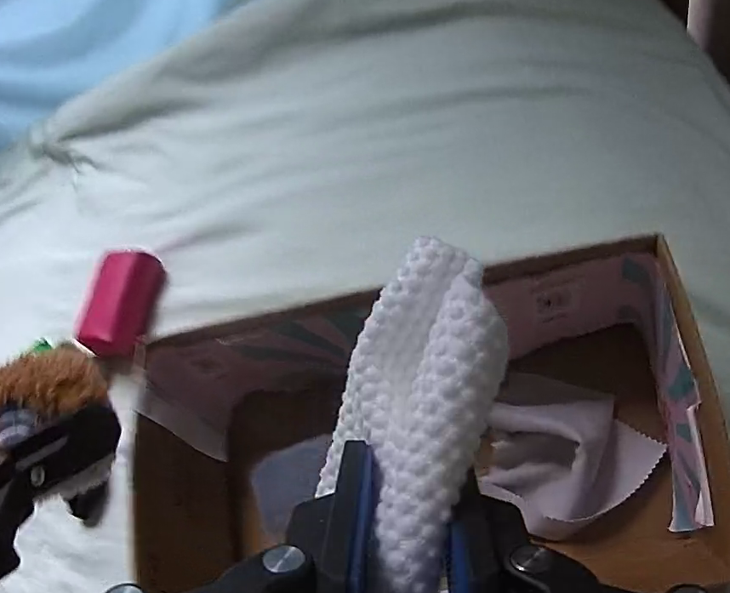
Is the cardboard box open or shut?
Open

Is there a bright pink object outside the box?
Yes, on the left

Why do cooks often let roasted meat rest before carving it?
Resting helps the meat hold on to its juices when it is cut.

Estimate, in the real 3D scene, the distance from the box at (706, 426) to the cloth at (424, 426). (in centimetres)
About 16.0 cm

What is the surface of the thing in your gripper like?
It is covered in small, raised white bumps, like a chunky knit.

